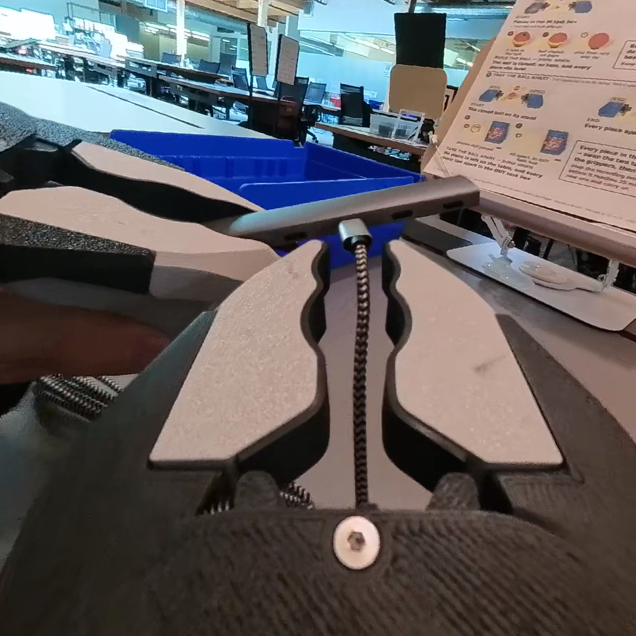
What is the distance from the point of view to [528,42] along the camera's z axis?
0.403 metres

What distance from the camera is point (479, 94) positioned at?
16.83 inches

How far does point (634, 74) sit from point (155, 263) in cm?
48.6

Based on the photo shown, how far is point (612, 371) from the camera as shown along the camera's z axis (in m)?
0.324

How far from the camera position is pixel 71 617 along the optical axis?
52 mm

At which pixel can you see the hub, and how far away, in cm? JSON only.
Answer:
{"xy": [369, 207], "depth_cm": 14.6}

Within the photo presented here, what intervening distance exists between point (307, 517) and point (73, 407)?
0.650 ft

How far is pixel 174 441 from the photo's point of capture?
72mm

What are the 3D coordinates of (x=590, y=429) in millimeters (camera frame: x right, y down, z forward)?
(48, 19, 67)

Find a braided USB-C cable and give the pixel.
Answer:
(361, 333)

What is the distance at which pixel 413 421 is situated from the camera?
71 millimetres

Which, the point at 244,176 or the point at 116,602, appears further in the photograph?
the point at 244,176

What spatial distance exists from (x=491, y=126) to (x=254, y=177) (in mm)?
311

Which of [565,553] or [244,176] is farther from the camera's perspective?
[244,176]

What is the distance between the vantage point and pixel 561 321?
394 mm

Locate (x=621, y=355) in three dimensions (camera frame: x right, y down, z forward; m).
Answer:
(0.288, 0.032, 0.351)

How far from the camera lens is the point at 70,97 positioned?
1.042 metres

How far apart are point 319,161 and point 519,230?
1691mm
